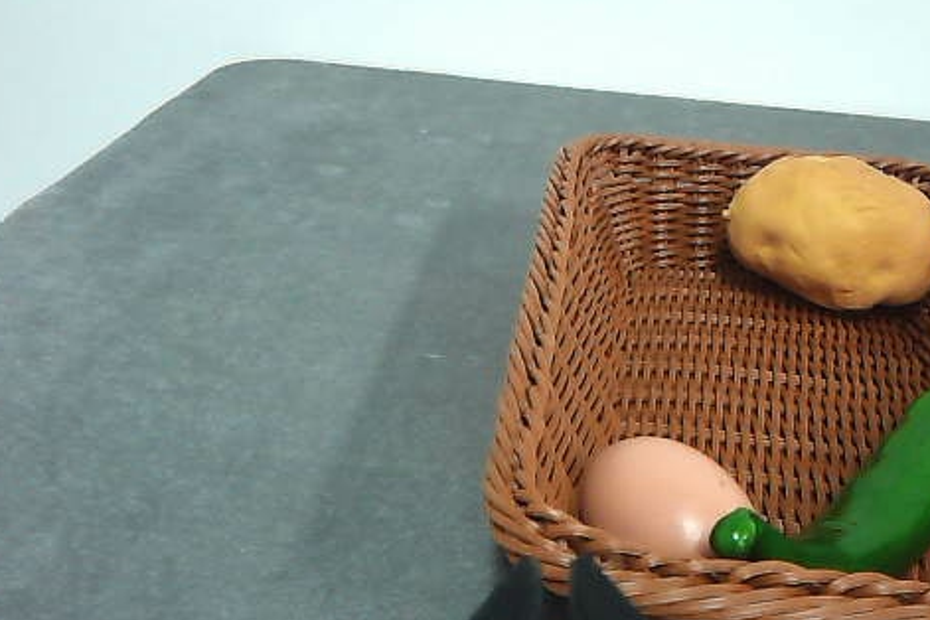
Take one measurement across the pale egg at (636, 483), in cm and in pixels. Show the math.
Actual size: about 4.1 cm
Edge pixels: (593, 460), (714, 526)
Size in pixels = sqrt((714 - 593)^2 + (526 - 460)^2) = 138 px
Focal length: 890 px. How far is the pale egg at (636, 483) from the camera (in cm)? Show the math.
Distance = focal length * actual size / size in pixels = 890 * 4.1 / 138 = 26.4 cm
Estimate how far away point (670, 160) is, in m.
0.428
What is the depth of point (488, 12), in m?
0.686
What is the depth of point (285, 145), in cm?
56.3
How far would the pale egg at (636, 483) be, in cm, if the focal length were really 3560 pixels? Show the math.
Distance = focal length * actual size / size in pixels = 3560 * 4.1 / 138 = 105.8 cm
